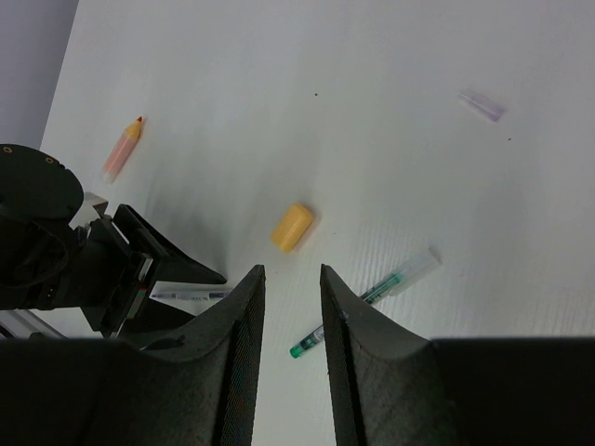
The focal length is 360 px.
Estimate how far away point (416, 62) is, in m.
0.291
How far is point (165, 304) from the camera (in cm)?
39.9
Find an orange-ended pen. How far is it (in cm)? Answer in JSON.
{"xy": [126, 143], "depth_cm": 46.9}
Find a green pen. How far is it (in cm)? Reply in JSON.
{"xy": [420, 265], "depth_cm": 26.5}
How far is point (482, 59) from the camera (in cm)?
26.4
